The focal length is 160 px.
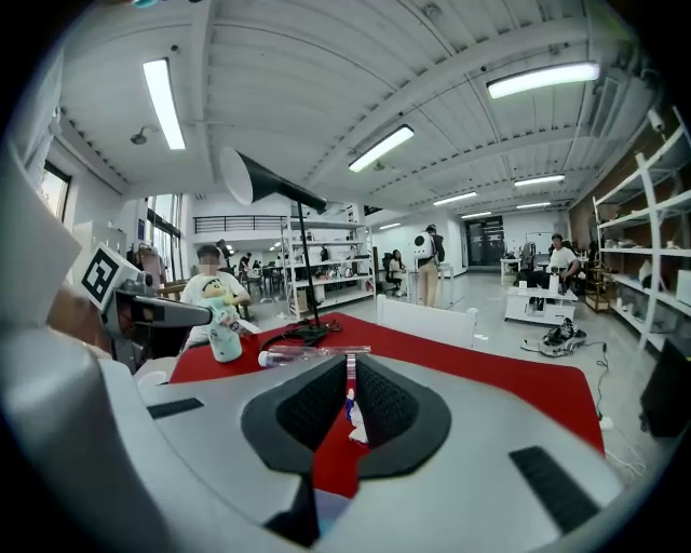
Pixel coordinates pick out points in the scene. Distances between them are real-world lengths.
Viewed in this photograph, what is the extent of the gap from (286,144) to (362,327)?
9.252 feet

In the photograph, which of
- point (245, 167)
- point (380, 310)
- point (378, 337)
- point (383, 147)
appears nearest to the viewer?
point (245, 167)

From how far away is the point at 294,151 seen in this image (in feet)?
7.323

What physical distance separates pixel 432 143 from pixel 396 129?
3.635ft

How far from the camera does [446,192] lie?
416.5 centimetres

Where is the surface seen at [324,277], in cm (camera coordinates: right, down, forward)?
(-53.6, 5.8, 350.1)

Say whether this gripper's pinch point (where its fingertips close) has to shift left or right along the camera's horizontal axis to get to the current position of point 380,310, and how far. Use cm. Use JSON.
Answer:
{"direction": "right", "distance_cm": 13.1}

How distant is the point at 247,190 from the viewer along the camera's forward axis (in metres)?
0.318

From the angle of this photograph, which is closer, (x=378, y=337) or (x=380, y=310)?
(x=378, y=337)

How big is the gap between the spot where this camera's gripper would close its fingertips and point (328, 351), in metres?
0.203

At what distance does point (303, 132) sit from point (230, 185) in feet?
7.664

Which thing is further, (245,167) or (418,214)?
(418,214)

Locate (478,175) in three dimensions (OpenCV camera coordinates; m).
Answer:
(3.132, -2.391, 2.942)

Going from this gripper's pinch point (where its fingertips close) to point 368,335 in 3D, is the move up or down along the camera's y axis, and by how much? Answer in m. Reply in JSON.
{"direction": "down", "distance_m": 0.124}

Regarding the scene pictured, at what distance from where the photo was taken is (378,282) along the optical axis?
4.610 m

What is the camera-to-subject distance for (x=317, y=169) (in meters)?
2.778

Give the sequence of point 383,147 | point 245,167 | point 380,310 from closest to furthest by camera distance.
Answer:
point 245,167 → point 380,310 → point 383,147

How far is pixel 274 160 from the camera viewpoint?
2.362 meters

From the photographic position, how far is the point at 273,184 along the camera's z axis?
36.3 centimetres

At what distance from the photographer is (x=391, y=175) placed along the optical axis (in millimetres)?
3334

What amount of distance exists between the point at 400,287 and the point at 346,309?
1765mm

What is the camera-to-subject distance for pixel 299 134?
185.0 cm

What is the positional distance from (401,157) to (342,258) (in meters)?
2.399

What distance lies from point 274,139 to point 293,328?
2.696 metres

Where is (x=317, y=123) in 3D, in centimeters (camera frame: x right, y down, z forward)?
(-41.7, -201.9, 169.4)

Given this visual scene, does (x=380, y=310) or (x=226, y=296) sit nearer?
(x=226, y=296)

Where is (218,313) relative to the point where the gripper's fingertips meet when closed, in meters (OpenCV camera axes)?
(-0.290, 0.037, 0.201)
